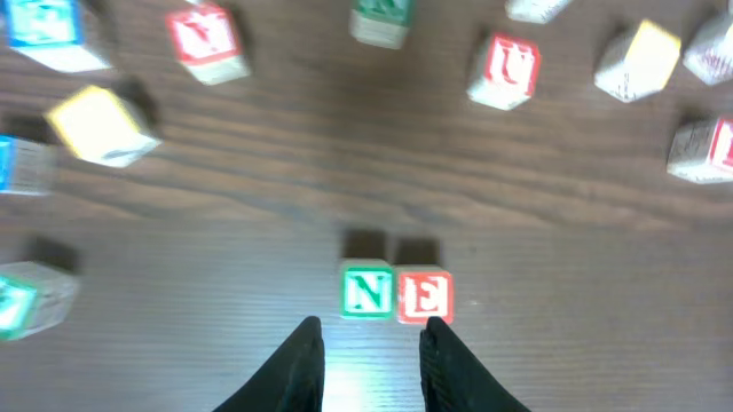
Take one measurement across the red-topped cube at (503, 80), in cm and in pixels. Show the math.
Actual size ≈ 4.3 cm
Endpoints: (496, 108), (515, 38)
Apparent size = √((515 − 496)² + (108 − 38)²) = 73 px
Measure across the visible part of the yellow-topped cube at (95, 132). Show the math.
Actual size ≈ 4.0 cm
Endpoints: (71, 150), (134, 106)
Apparent size = √((134 − 71)² + (150 − 106)²) = 77 px
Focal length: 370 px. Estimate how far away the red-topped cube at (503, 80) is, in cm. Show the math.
Distance = focal length × actual size ÷ apparent size = 370 × 4.3 ÷ 73 = 21.8 cm
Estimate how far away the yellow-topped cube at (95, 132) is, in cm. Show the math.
Distance = focal length × actual size ÷ apparent size = 370 × 4.0 ÷ 77 = 19.2 cm
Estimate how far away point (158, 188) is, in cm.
22.9
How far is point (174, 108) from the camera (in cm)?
23.1
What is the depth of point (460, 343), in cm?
7.8
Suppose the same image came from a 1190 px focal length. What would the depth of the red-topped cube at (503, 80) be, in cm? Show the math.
Distance = focal length × actual size ÷ apparent size = 1190 × 4.3 ÷ 73 = 70.1 cm
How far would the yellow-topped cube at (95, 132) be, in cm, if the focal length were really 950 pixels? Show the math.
Distance = focal length × actual size ÷ apparent size = 950 × 4.0 ÷ 77 = 49.4 cm
